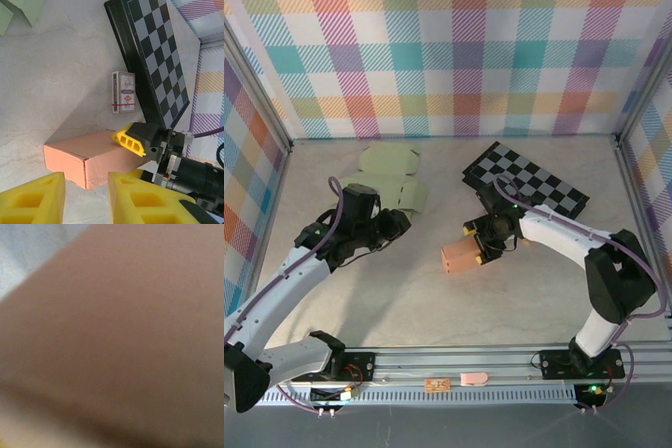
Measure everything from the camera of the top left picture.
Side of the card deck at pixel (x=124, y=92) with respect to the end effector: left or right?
right
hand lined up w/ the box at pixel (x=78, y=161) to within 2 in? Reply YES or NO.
NO
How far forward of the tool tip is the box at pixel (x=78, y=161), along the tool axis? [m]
0.108 m
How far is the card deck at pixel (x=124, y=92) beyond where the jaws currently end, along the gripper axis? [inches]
11.9 in
